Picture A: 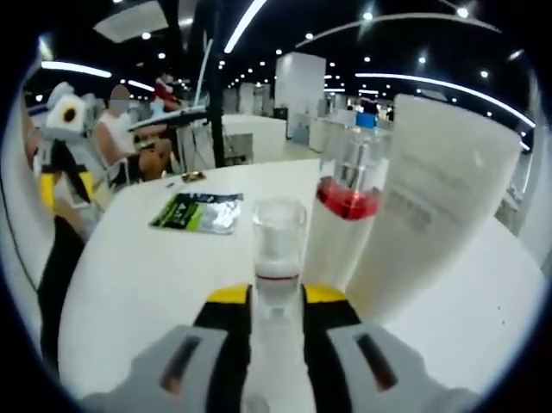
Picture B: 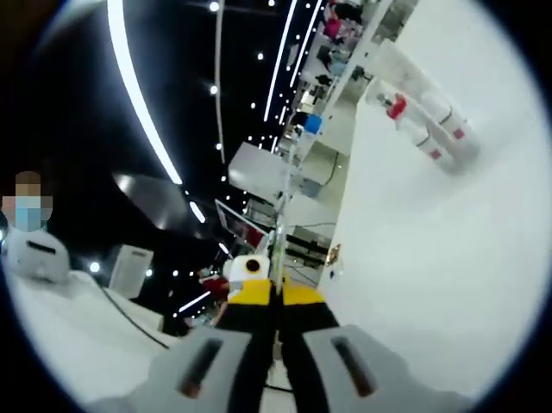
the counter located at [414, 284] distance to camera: 18.1 cm
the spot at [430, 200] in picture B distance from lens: 21.2 cm
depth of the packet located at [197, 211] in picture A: 30.3 cm
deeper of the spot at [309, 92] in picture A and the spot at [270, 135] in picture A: The spot at [309, 92] in picture A
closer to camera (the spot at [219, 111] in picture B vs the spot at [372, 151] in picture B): The spot at [372, 151] in picture B
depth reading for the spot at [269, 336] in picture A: 13.2 cm
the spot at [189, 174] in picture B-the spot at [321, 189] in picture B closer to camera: The spot at [189, 174] in picture B
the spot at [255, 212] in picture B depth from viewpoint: 565.4 cm
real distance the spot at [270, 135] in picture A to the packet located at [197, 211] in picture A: 178.2 cm
